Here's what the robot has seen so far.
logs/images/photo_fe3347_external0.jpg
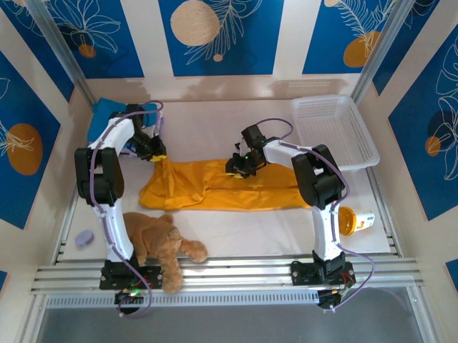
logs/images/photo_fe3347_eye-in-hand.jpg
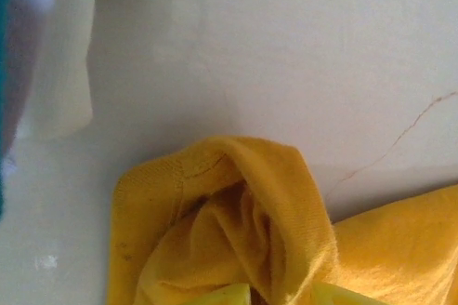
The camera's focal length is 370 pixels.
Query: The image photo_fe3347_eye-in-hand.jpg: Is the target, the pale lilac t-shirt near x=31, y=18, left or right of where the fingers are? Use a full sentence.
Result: The side of the gripper that the pale lilac t-shirt near x=31, y=18 is on is the left.
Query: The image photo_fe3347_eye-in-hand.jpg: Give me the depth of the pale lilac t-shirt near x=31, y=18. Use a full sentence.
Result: From the lens, the pale lilac t-shirt near x=31, y=18 is about 6.4cm away.
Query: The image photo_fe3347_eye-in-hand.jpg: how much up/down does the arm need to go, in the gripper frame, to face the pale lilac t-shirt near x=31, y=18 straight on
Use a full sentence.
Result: To bring the jaws onto the pale lilac t-shirt near x=31, y=18 vertically in the wrist view, the gripper should travel 6.8cm up.
